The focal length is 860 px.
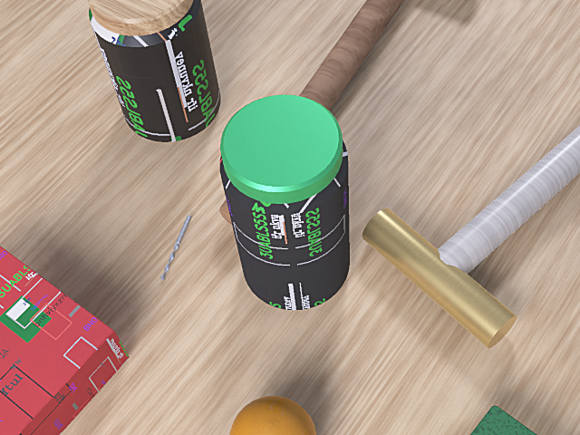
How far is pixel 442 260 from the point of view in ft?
1.796

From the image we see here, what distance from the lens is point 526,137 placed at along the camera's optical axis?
2.055 feet

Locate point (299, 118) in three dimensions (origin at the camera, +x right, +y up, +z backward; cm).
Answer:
(0.5, 5.4, -47.1)

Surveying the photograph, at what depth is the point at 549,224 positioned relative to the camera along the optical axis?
58.6cm

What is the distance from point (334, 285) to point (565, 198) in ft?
0.585

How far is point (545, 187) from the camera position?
1.885 ft

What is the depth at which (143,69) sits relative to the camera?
22.52 inches

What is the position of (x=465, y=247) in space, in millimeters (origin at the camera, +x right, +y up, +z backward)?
(112, -19, -551)

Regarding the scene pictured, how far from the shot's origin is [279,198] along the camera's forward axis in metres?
0.453

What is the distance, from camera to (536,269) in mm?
568

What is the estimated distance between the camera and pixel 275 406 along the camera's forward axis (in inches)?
18.90

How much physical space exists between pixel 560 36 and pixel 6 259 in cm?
44.7

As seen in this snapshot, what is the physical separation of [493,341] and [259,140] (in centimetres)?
19.6

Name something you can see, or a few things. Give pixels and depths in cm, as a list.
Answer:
- hammer [511, 210]: 56.5 cm
- jar [288, 199]: 45.4 cm

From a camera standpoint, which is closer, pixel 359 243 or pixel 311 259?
pixel 311 259

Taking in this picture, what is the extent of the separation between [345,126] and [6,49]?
0.959 ft

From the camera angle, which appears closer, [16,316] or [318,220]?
[318,220]

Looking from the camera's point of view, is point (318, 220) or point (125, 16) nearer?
point (318, 220)
